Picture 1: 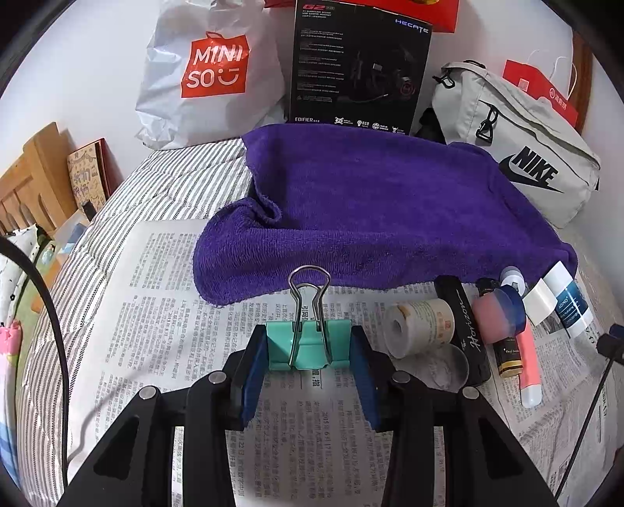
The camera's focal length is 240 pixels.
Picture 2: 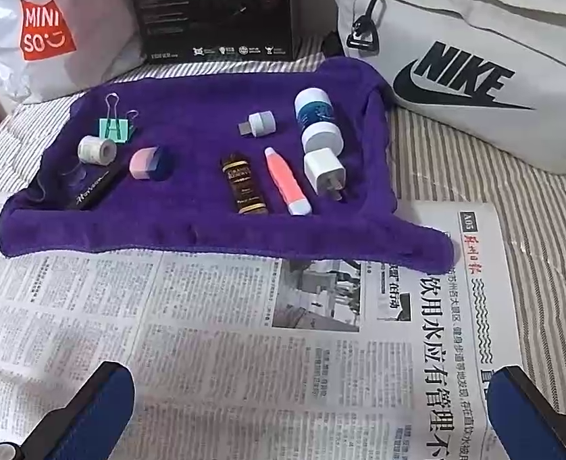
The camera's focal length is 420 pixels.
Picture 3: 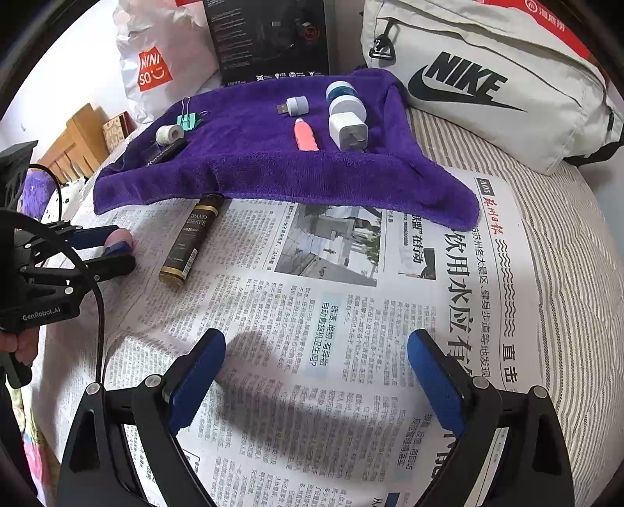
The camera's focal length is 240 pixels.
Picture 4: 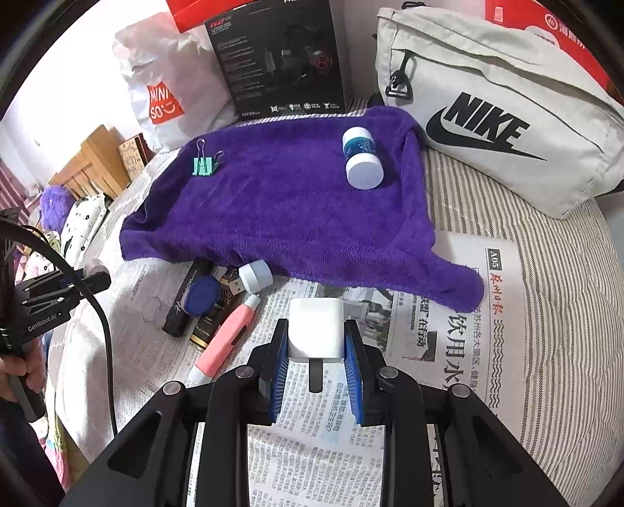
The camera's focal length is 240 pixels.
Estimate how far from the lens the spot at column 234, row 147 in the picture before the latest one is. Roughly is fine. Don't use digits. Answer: Two hundred fifteen millimetres.
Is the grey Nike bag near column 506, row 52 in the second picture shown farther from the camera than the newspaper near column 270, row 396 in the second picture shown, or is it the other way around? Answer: The grey Nike bag.
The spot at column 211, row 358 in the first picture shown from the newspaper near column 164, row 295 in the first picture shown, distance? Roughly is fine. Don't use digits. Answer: Fifty-six millimetres.
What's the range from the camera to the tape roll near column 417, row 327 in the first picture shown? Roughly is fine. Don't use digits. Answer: One hundred five millimetres.
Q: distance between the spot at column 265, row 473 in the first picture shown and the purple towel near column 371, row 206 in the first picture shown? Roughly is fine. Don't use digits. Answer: Two hundred five millimetres.
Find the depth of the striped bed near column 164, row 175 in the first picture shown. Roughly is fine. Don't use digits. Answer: Two hundred forty-two millimetres.
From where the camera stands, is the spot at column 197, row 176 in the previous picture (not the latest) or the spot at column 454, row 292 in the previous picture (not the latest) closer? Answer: The spot at column 454, row 292 in the previous picture (not the latest).
